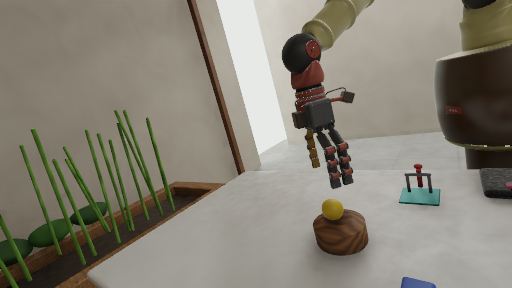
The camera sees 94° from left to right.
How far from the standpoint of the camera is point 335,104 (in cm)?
401.4

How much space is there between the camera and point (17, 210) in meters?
1.761

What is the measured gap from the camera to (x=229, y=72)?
3542 mm

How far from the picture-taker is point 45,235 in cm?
147.3

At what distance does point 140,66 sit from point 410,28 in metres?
3.332

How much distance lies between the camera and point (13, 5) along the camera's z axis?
182.9cm

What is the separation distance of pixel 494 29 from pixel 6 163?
2.787m

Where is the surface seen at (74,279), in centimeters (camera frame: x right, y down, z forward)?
(-91.2, 68.1, 121.3)

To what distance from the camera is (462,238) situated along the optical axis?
48.8 cm

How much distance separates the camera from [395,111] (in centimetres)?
352.0

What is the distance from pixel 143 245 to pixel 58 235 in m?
1.132

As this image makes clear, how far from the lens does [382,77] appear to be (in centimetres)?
348.2

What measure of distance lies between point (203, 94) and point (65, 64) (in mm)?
1440

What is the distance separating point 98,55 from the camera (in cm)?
224.4

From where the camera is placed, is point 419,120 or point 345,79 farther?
point 345,79

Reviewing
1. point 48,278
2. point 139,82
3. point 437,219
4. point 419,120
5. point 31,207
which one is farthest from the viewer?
point 419,120

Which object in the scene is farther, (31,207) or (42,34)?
(42,34)

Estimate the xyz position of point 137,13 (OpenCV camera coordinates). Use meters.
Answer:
(-1.255, -1.382, 2.557)

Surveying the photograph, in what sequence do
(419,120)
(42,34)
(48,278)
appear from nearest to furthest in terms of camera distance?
(48,278) → (42,34) → (419,120)

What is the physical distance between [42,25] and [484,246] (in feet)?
9.401

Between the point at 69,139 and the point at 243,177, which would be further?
the point at 69,139

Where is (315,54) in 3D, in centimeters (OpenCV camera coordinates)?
(11.8, -17.7, 47.7)

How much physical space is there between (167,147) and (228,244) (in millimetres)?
2225
